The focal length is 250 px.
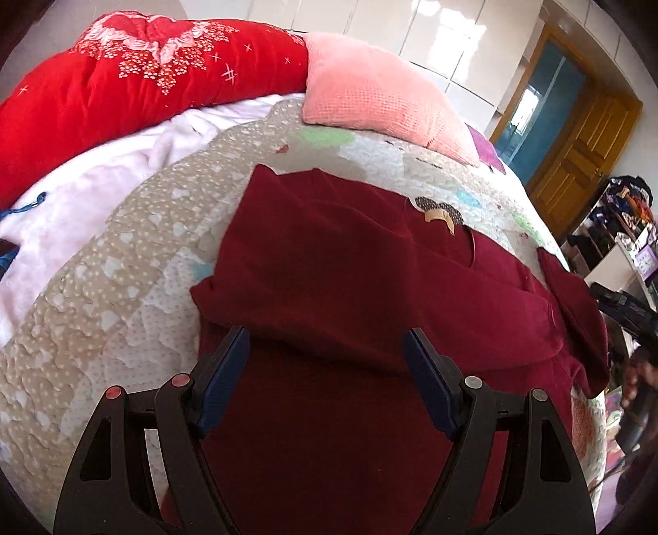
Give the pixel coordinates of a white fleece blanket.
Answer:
[82, 198]

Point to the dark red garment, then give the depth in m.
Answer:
(349, 280), 0.161 m

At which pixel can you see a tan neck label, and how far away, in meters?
(442,216), 0.266 meters

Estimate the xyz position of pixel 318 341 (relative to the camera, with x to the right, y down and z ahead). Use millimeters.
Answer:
(-4, 39, 135)

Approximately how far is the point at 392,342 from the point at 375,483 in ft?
0.276

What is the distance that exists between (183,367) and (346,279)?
0.114 metres

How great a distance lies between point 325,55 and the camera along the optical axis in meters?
0.388

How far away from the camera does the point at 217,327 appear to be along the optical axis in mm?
133

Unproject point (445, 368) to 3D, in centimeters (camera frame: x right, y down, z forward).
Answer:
(4.4, 3.6, 8.0)

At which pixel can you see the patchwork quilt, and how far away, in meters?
[123, 268], 0.143 meters

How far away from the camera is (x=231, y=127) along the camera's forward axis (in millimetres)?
311

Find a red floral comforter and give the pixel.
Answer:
[123,82]

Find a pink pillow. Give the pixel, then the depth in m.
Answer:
(370, 95), 0.355 m

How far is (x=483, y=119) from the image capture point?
143.8 centimetres

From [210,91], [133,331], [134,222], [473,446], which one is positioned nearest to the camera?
[473,446]

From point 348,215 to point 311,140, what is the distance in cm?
21.4

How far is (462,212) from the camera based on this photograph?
1.075 feet

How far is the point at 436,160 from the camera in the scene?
1.412ft

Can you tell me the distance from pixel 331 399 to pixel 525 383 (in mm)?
184

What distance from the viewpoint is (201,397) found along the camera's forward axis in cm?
6.5

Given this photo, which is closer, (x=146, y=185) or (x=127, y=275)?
(x=127, y=275)

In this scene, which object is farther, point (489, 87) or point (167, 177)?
point (489, 87)

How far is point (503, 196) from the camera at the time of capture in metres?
0.450
